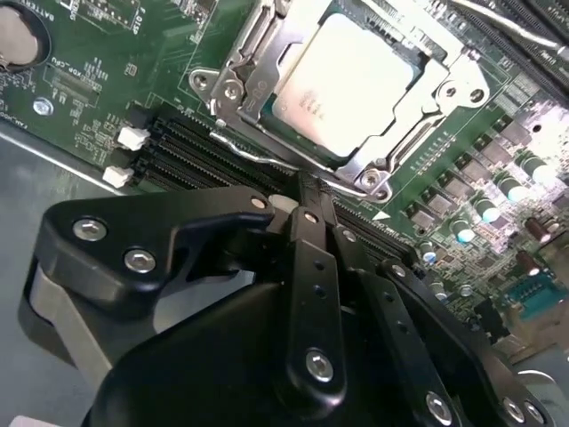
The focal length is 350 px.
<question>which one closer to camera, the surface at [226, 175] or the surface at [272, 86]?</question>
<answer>The surface at [272, 86].</answer>
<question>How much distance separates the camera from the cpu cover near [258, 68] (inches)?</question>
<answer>About 5.1 inches.</answer>
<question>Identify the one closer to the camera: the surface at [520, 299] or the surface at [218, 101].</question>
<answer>The surface at [218, 101].</answer>
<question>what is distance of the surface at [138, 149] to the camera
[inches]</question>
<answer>About 5.5 inches.</answer>
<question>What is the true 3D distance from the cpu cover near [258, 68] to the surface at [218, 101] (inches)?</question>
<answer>About 0.9 inches.</answer>
